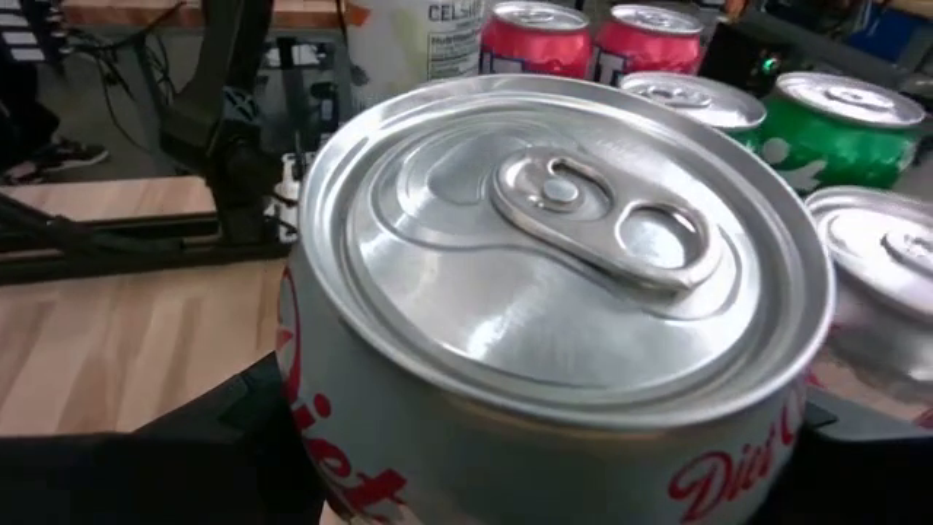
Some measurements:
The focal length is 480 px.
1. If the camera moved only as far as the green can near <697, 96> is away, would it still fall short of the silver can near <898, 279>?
no
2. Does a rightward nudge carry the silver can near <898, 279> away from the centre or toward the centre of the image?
away from the centre
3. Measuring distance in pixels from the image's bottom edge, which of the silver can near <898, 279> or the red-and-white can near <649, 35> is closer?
the silver can
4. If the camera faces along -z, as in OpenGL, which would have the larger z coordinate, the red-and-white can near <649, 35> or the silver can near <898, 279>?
the silver can
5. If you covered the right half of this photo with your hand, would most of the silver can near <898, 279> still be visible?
no
